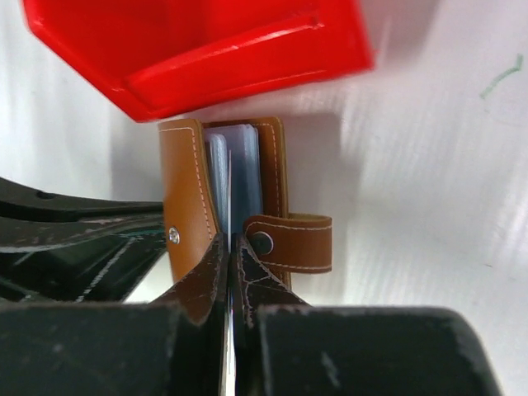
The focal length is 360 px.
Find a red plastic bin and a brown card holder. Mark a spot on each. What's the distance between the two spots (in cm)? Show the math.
Red plastic bin: at (289, 47), depth ≈ 12.5 cm
Brown card holder: at (289, 237), depth ≈ 14.4 cm
Difference in the image plane ≈ 6.9 cm
Depth difference = 14.4 - 12.5 = 1.9 cm
Straight-line distance = sqrt(difference in the image plane^2 + depth difference^2) = sqrt(6.9^2 + 1.9^2) = 7.2 cm
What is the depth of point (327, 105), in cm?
16.2
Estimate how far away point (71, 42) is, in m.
0.146
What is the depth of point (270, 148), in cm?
15.9
